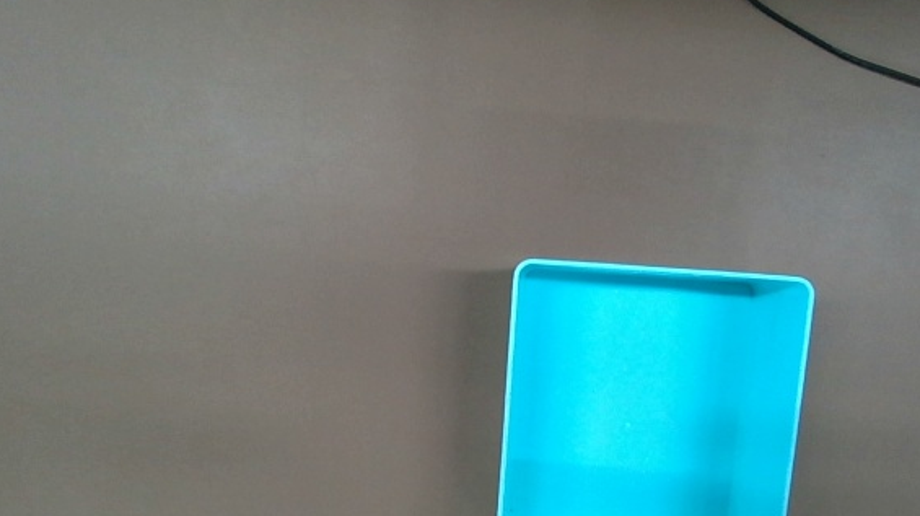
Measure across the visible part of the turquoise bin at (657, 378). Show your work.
Physical size: about 25.9 cm
Edges: (503, 442), (791, 462)
Apparent size = sqrt((791 - 503)^2 + (462 - 442)^2) = 289 px
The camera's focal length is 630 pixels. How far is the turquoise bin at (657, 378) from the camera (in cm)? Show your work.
Distance = focal length * physical size / apparent size = 630 * 25.9 / 289 = 56.5 cm
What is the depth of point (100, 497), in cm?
64.8
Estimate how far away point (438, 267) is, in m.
0.606
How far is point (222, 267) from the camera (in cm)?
61.4
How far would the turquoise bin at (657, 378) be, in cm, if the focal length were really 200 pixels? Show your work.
Distance = focal length * physical size / apparent size = 200 * 25.9 / 289 = 17.9 cm
